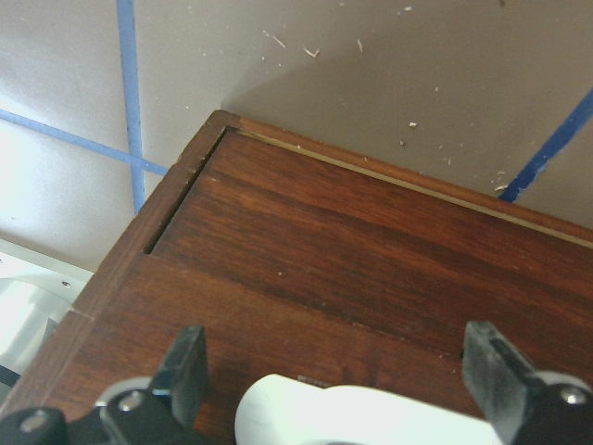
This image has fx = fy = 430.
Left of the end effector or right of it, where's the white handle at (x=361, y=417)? Right for the white handle at (x=361, y=417).
